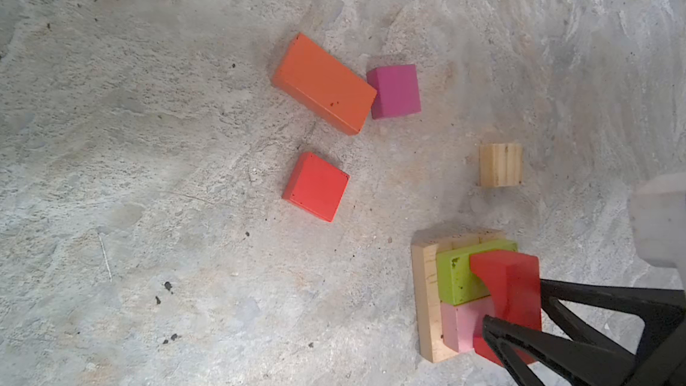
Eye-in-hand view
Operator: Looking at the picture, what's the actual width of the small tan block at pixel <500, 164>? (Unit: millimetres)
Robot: Maybe 34 millimetres.
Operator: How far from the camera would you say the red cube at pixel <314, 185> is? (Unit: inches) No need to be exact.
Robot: Estimated at 9 inches.
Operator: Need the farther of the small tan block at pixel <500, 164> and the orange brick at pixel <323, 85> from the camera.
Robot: The small tan block is more distant.
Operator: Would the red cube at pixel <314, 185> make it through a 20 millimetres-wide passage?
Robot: no
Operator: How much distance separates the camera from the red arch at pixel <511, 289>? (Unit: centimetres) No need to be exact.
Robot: Depth: 24 centimetres.
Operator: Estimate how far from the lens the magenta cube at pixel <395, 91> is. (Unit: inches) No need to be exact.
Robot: Maybe 10 inches.
